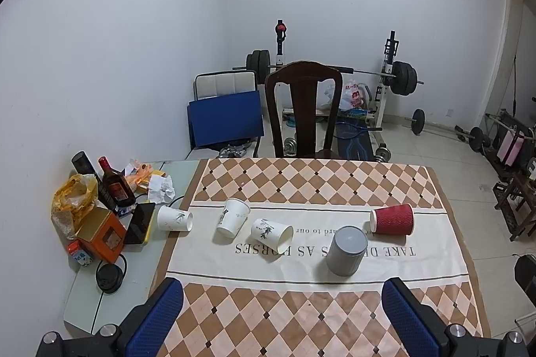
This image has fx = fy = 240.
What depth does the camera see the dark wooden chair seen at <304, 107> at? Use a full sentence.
The camera is 1.152 m from the dark wooden chair seen at <304, 107>.
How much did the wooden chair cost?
Can't tell from the photo.
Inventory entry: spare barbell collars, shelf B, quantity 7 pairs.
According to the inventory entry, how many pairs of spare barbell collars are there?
The entry lists 7 pairs of spare barbell collars.
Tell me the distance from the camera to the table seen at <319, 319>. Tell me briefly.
The table seen at <319, 319> sits about 0.462 m away.
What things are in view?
Cups, table, patterned cloth, chair, barbell, bottles, gripper fingers.
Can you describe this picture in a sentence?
Several cups sit on a table with a diamond-patterned cloth, with a wooden chair and weightlifting equipment behind it and two blue gripper fingers at the bottom edge.
